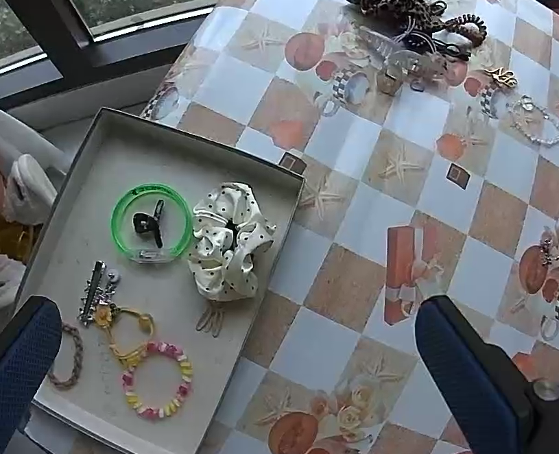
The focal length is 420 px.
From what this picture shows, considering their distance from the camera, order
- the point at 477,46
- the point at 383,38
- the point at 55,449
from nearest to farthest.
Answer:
the point at 55,449 → the point at 383,38 → the point at 477,46

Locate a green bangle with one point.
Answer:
(151, 222)

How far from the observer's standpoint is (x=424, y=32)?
0.43 metres

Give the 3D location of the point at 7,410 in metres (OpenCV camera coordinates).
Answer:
(-0.065, 0.048, 0.081)

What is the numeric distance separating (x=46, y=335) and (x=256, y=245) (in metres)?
0.24

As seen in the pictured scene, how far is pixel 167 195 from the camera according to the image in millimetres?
389

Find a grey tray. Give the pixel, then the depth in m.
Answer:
(84, 193), 0.390 m

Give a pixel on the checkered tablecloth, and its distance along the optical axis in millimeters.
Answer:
[455, 234], 406 millimeters

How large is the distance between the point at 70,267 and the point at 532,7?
0.69 metres

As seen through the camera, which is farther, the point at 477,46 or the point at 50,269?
the point at 477,46

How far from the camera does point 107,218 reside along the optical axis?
0.39 metres

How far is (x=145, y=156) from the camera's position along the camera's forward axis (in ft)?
1.31

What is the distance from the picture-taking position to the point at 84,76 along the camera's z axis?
842 mm

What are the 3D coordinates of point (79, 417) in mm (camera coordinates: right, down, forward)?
(-185, 189, 343)

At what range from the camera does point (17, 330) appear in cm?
9.1

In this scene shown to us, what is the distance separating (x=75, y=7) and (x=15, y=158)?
13.72 inches

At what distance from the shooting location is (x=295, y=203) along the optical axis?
0.37m

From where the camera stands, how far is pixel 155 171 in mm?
398

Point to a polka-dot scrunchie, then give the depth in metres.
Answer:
[232,241], 0.363 metres

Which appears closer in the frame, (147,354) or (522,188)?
(147,354)

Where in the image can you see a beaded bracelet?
(158,382)

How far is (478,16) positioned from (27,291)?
62.2cm
